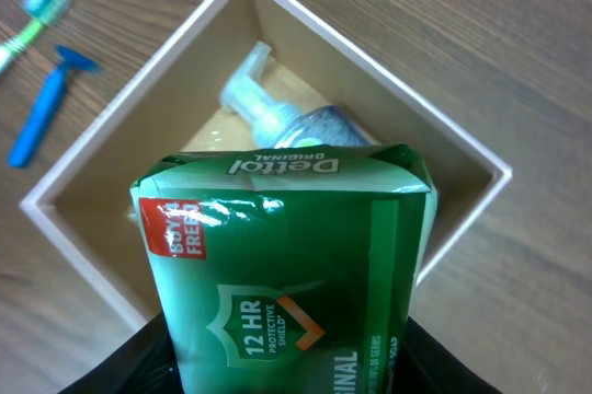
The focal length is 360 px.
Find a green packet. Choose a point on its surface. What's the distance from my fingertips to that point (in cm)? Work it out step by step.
Where the fingertips would meet: at (281, 326), depth: about 9.5 cm
Green packet: at (285, 286), depth: about 6.4 cm
Forward = object depth - fingertip depth = 6.4 - 9.5 = -3.1 cm
Right of the fingertips: about 0.1 cm
Down from the fingertips: about -1.9 cm
Total distance = sqrt(forward^2 + right^2 + down^2) = sqrt((-3.1)^2 + 0.1^2 + (-1.9)^2) = 3.6 cm
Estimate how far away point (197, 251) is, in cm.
6.3
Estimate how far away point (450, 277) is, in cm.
26.9
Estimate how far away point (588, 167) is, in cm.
26.7
